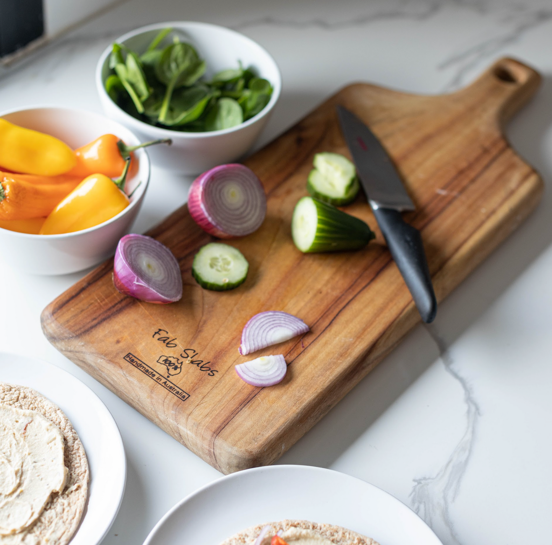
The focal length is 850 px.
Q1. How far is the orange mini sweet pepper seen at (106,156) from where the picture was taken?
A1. 0.676 meters.

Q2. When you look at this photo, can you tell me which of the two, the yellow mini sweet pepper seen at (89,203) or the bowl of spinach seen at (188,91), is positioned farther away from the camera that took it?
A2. Probably the bowl of spinach.

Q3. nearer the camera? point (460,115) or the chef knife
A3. The chef knife, I think.

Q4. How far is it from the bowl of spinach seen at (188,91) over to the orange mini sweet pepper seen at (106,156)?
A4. The distance is about 0.125 meters.

